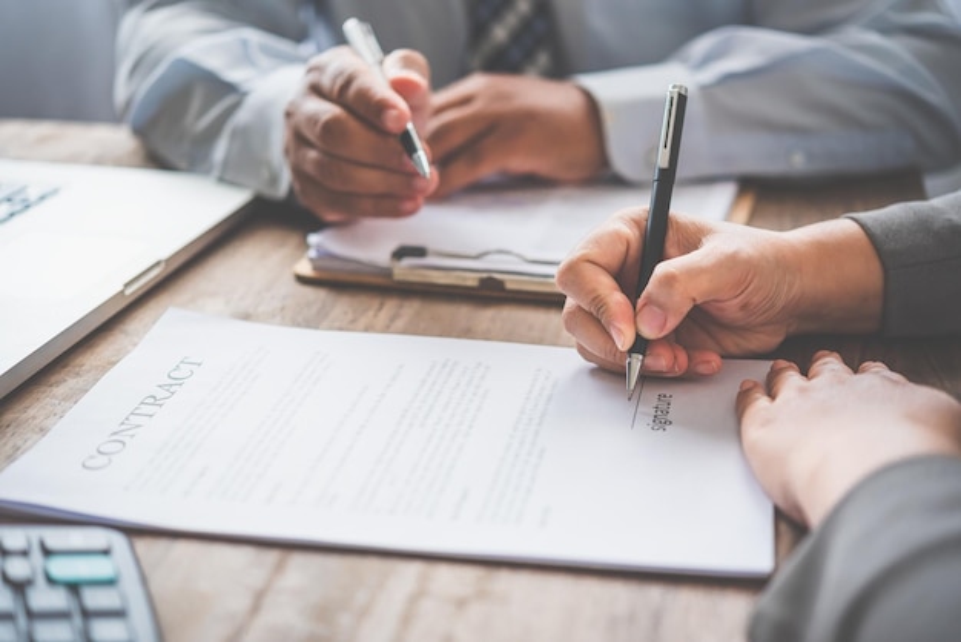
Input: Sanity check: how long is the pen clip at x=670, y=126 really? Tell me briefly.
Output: About 3.6 centimeters, I think.
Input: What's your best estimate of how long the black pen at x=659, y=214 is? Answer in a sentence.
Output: I'd say 13.7 centimeters.
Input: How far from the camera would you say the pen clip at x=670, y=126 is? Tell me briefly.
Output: 67.4 centimeters.
